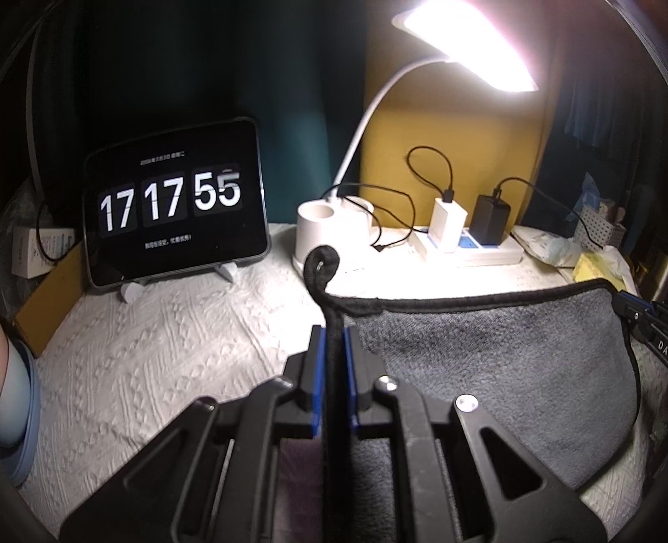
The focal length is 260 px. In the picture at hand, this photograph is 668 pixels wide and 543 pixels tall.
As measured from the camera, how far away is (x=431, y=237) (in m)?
0.334

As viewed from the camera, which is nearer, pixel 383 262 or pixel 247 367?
pixel 247 367

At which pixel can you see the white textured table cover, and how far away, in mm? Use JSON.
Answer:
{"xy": [167, 342], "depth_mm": 201}

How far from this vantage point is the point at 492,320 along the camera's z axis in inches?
5.33

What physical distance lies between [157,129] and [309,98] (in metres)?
0.215

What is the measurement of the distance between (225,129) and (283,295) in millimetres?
217

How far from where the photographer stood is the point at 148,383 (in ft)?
0.535

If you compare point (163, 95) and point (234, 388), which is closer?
point (234, 388)

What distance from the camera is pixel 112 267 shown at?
232mm

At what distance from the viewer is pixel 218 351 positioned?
0.666 ft

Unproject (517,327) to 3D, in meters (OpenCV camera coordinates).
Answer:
(0.120, 0.038, 0.132)

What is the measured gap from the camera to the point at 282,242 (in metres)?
0.349

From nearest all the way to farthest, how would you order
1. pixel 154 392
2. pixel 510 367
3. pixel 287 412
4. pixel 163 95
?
1. pixel 287 412
2. pixel 510 367
3. pixel 154 392
4. pixel 163 95

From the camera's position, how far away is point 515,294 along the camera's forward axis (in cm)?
14.7

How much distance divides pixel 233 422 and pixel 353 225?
0.808 feet

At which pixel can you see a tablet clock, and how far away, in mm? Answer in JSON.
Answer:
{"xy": [175, 217], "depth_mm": 258}

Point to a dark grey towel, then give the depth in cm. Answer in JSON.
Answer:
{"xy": [493, 359], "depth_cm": 11.8}

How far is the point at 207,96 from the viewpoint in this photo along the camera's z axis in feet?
0.821

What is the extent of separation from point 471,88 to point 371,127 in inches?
5.87

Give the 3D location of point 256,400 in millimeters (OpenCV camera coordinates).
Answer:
(-23, 39, 67)
